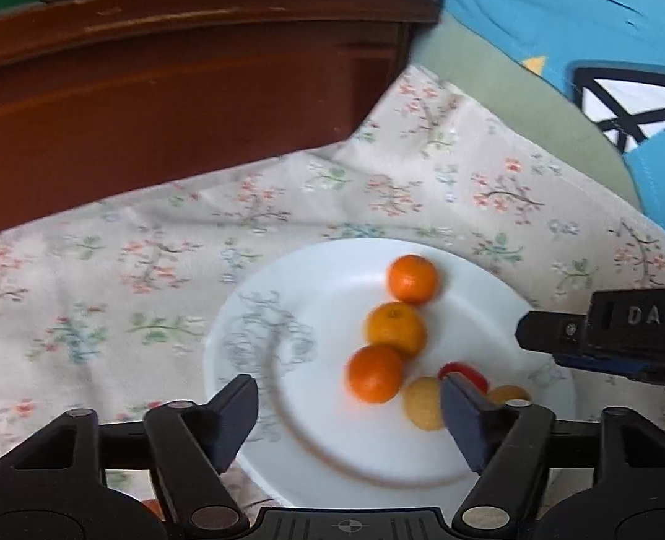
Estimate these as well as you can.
Compute the norm of the vector from the white plate at (251, 339) to the wooden cabinet at (115, 104). Measure in mm. Tell me briefly.
=> 184 millimetres or so.
Compute the norm of the vector from pixel (579, 383) to pixel (584, 342). Measure in mm. Tell me briefly.
=> 133 millimetres or so.
Compute the norm of the vector from pixel (446, 463) to pixel (85, 163). Measure in mm. Tell me briefly.
=> 299 millimetres or so.
Compute the norm of the vector from pixel (589, 226) to pixel (174, 300). Measure in mm. Tell me briefly.
=> 281 millimetres or so.
What is the depth value of the wooden cabinet at (115, 104) (mm)? Tell me briefly.
=> It's 275 millimetres away.
Along the viewing direction, how far away is the white plate at (251, 339) (mm)? Tell me briefly.
=> Depth: 246 millimetres.
What is the distance between the camera and pixel (85, 163) (mm)? Tell me briefly.
=> I'd estimate 290 millimetres.
Tell me how far into the scene pixel (584, 342) sits, measured from the camera. Measure in mm. Tell me briefly.
=> Around 149 millimetres.
